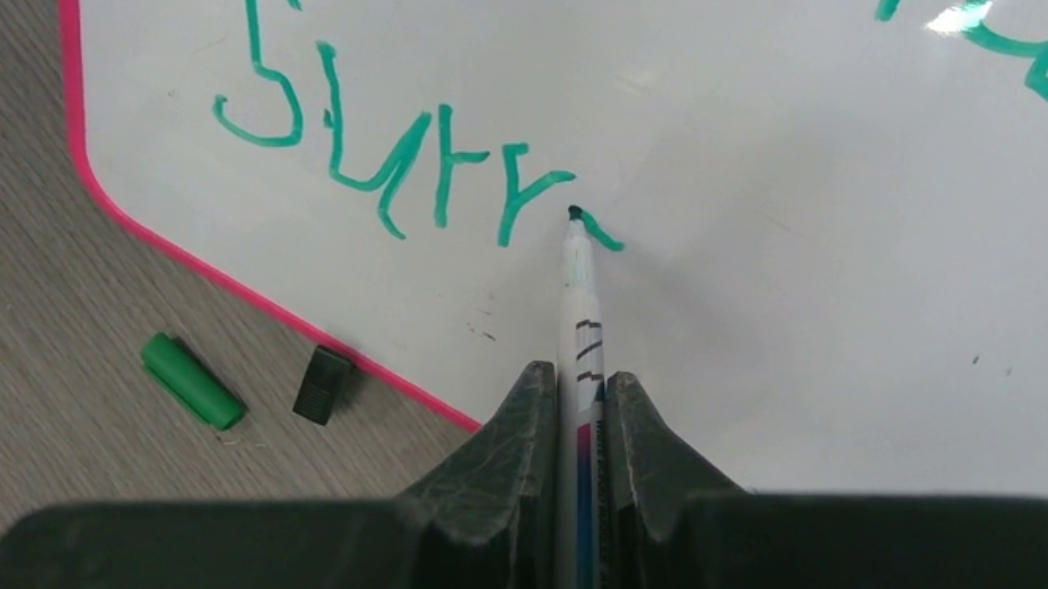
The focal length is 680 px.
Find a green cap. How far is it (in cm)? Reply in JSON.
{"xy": [172, 366], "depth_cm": 24.7}
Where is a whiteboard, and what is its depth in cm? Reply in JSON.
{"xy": [904, 129], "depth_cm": 14.7}
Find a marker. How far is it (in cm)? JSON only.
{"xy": [584, 312], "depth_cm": 15.1}
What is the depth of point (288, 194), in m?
0.204
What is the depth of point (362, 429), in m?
0.264
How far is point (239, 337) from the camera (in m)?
0.261
